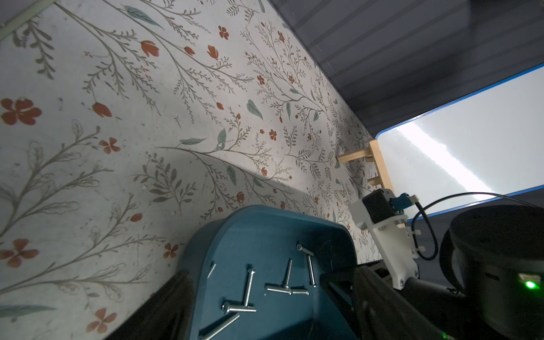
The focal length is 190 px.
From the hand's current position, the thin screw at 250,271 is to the left.
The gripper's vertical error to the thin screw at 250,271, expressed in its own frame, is 4in down.
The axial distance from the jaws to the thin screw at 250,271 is 3in.
